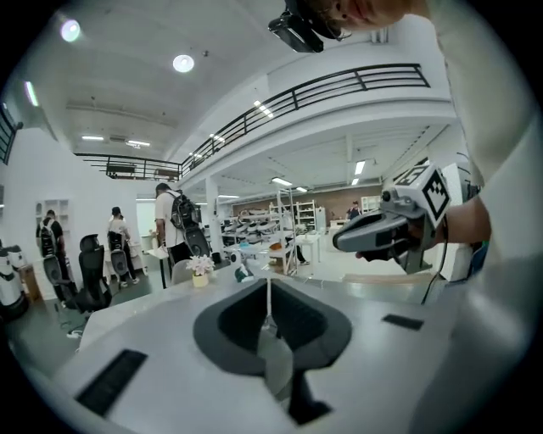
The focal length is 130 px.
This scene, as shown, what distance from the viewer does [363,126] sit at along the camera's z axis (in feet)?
4.800

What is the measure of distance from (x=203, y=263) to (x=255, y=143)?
7.770 feet

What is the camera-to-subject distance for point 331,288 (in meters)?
1.621

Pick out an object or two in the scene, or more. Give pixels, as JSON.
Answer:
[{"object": "table", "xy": [170, 315]}]

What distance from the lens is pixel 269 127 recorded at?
2.042 metres

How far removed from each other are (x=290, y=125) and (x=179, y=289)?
101.41 inches

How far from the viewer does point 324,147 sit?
105.78 inches

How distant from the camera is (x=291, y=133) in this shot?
193.2 cm

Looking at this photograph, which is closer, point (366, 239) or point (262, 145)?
point (366, 239)

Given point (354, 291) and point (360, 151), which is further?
point (360, 151)

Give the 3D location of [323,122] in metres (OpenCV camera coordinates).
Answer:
(0.830, -1.473, 1.639)

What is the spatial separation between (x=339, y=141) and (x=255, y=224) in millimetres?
2708

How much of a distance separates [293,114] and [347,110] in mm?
855

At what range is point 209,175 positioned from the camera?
324.6cm

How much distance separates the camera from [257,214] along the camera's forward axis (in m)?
2.732

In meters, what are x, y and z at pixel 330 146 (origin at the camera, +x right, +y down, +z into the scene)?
(1.416, -1.670, 2.627)

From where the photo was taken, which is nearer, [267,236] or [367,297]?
[367,297]

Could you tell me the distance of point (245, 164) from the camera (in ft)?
9.233
